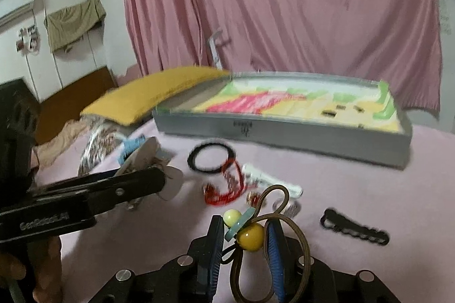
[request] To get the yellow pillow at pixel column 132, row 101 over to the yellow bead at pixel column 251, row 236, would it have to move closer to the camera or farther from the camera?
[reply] Closer.
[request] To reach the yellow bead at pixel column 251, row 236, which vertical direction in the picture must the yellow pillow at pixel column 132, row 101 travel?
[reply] Down.
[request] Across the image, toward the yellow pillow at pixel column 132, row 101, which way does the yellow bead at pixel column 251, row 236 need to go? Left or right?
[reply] Left.
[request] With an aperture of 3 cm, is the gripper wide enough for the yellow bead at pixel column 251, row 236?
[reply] Yes.
